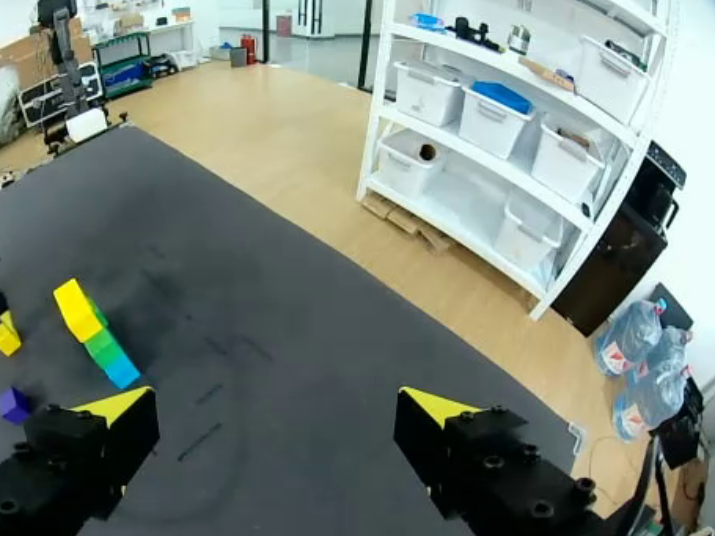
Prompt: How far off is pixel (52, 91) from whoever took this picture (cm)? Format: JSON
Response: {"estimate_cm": 178.9}

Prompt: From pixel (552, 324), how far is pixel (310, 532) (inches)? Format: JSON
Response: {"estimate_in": 61.4}

